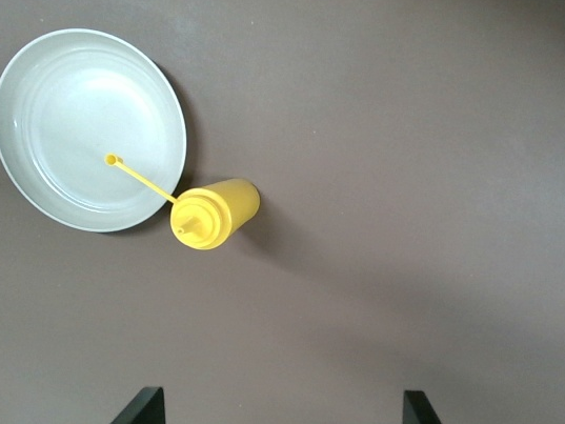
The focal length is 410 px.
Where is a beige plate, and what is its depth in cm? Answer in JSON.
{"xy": [85, 128], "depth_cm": 42.9}
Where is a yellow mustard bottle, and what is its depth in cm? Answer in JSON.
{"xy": [215, 212], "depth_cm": 30.5}
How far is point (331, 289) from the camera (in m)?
0.465
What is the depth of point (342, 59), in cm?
41.1
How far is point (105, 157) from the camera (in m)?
0.434
